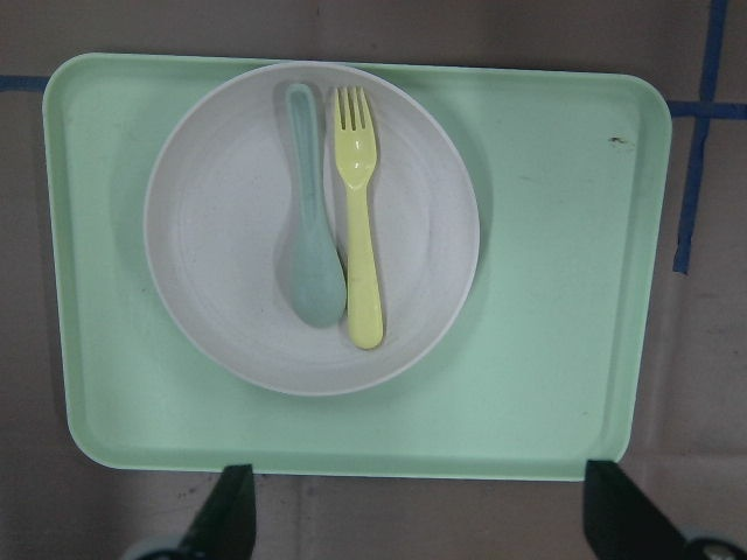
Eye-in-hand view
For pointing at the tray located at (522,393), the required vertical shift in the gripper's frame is down.
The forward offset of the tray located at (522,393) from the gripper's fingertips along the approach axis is 0.205m.
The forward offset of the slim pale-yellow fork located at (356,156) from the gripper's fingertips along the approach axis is 0.176m.
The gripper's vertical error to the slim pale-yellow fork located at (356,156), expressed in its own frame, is 0.115m up.
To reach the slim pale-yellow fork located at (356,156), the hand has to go left.
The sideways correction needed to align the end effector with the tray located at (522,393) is 0.086m right.
